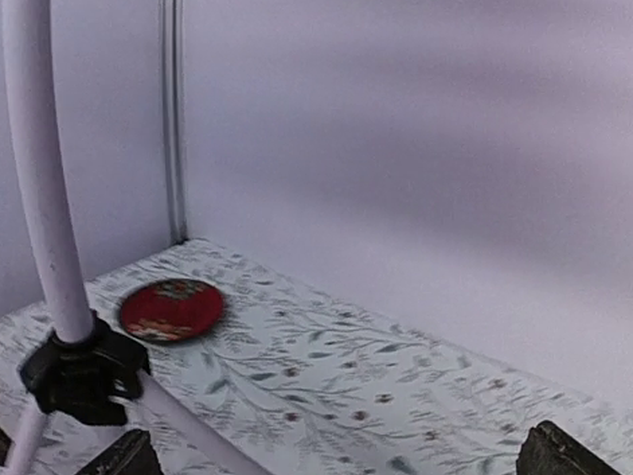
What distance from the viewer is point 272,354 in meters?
0.568

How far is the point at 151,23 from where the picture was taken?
27.93 inches

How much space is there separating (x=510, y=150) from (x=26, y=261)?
73.7cm

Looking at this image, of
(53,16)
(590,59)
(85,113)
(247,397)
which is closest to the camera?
(590,59)

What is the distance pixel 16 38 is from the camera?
128 mm

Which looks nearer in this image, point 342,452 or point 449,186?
point 342,452

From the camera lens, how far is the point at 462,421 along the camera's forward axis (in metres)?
0.462

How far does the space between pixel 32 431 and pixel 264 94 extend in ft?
1.913

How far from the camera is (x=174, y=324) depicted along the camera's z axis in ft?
1.986

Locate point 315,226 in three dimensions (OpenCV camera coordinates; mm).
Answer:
(-2, -16, 680)

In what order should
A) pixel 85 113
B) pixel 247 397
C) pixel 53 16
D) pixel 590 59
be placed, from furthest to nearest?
1. pixel 85 113
2. pixel 53 16
3. pixel 247 397
4. pixel 590 59

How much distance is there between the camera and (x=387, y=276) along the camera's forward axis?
625 millimetres

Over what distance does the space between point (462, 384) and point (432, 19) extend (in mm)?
433

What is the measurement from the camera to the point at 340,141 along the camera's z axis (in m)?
0.602

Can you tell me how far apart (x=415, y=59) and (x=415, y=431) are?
41.7cm

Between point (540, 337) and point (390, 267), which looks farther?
point (390, 267)

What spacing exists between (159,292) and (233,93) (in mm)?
333

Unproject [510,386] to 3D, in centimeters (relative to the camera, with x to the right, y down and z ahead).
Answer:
(23.7, 18.6, 51.1)

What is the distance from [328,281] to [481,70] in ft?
1.261

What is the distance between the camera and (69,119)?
654 mm

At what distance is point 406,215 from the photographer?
57.4 cm

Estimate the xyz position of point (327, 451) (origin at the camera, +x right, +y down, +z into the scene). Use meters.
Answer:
(0.009, 0.216, 0.428)

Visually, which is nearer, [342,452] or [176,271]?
[342,452]
